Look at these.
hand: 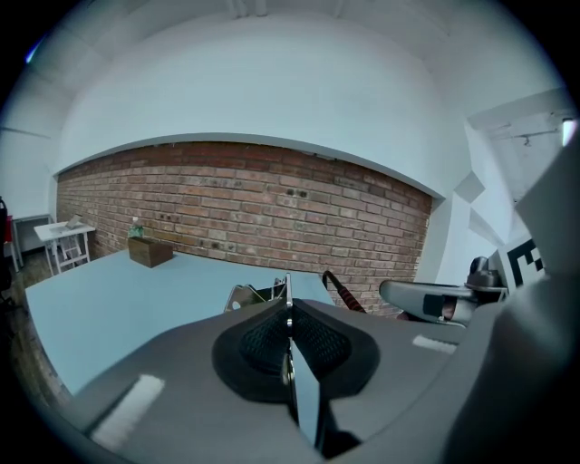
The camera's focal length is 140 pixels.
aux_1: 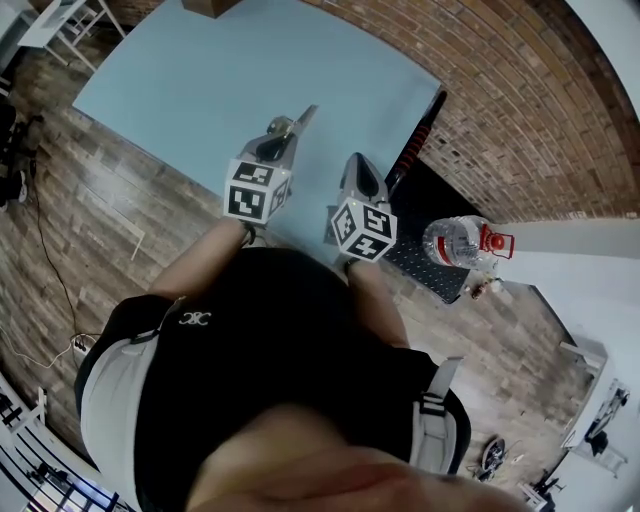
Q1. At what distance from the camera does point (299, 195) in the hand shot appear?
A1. 720 millimetres

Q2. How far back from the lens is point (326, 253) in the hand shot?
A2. 782 millimetres

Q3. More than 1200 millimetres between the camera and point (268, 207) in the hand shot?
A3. no

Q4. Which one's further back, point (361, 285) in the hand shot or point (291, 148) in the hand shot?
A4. point (361, 285) in the hand shot

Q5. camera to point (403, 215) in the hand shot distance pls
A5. 784 millimetres

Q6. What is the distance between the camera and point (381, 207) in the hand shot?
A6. 765 millimetres

